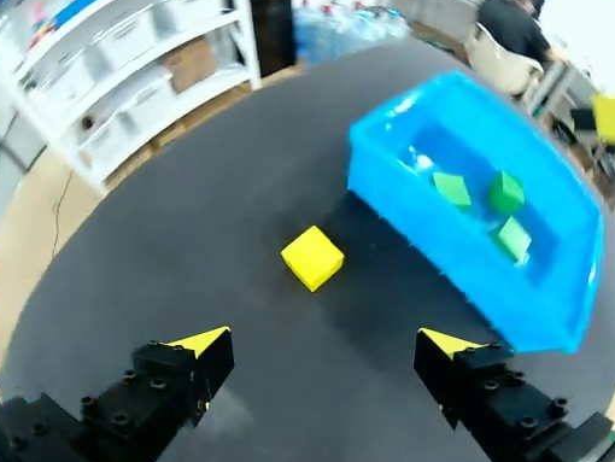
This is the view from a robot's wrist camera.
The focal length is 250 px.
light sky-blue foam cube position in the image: can't see any light sky-blue foam cube
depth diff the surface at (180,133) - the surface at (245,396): 108.9 centimetres
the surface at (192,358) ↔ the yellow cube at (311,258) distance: 10.7 centimetres
